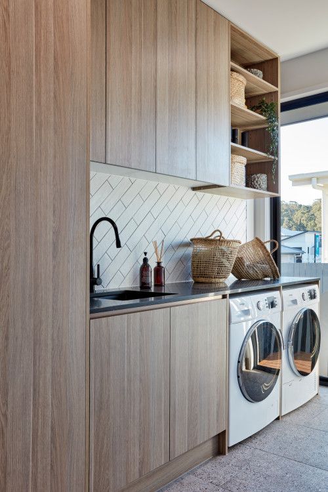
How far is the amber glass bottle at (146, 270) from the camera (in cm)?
264.5
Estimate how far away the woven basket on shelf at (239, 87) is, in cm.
311.7
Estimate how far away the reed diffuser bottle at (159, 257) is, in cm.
277.7
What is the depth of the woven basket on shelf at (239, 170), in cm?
317.0
